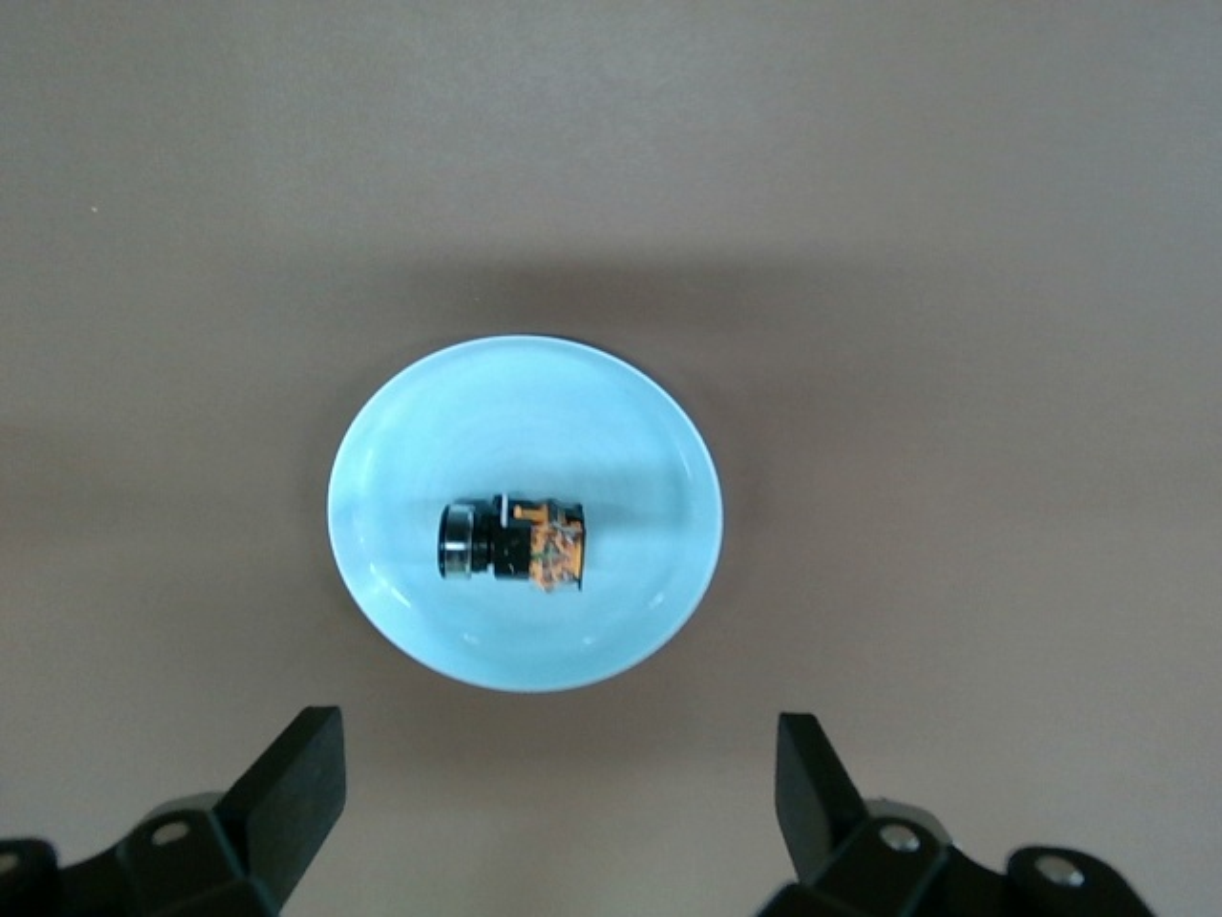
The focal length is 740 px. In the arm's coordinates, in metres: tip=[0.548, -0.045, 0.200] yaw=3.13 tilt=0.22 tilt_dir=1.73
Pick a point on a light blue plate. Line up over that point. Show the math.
Light blue plate: at (537, 419)
Where the gripper would land: (571, 449)
Gap right in the picture ≈ -0.016 m
Gap up in the picture ≈ 0.016 m
Picture right, in the arm's axes = (cos(yaw), sin(yaw)) = (cos(3.13), sin(3.13)) = (-1.000, 0.012)
Picture up, in the arm's axes = (-sin(yaw), cos(yaw)) = (-0.012, -1.000)
Move = gap right × picture right + gap up × picture up = -0.016 × (-1.000, 0.012) + 0.016 × (-0.012, -1.000) = (0.016, -0.016) m
New position = tip + move = (0.548, -0.045) + (0.016, -0.016) = (0.564, -0.061) m
Length of the move = √(0.016² + (-0.016)²) = 0.023 m
Lined up before the move (within 0.02 m)? 0.023 ≥ 0.02, so no
